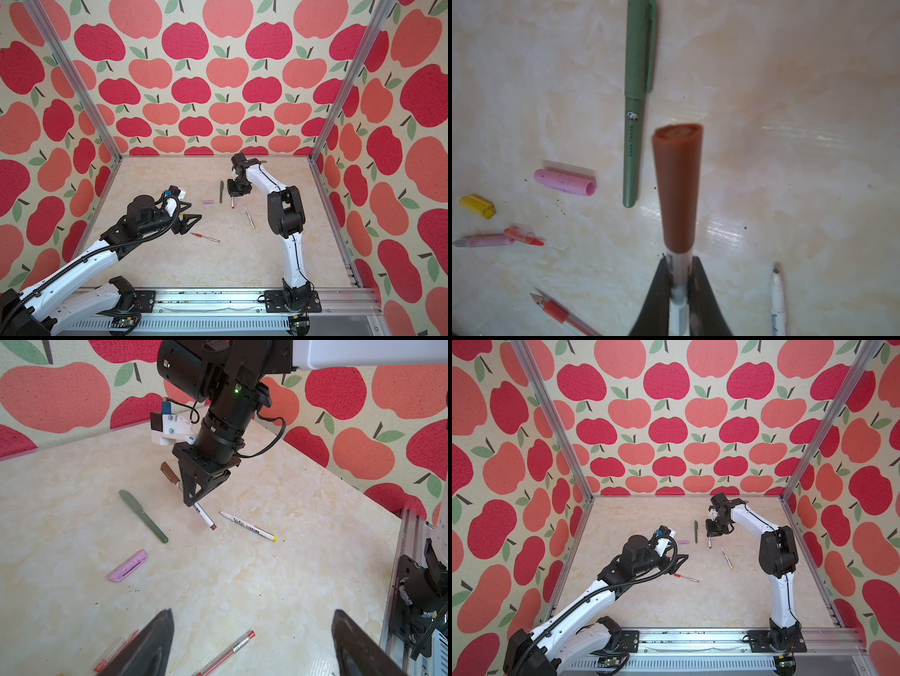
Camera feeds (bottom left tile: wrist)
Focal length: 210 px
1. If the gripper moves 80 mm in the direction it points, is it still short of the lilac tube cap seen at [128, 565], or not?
yes
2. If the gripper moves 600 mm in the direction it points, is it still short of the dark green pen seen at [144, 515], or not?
no
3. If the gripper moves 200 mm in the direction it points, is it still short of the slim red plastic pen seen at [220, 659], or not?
no
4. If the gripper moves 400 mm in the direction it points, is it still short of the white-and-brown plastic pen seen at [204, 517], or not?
no
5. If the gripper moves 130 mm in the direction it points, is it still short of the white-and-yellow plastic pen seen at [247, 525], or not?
yes
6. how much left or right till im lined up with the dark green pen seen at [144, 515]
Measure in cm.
left by 19.3
